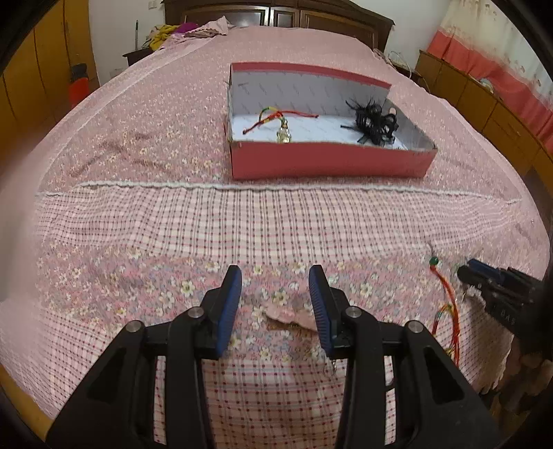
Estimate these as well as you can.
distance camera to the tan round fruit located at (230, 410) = Not visible.
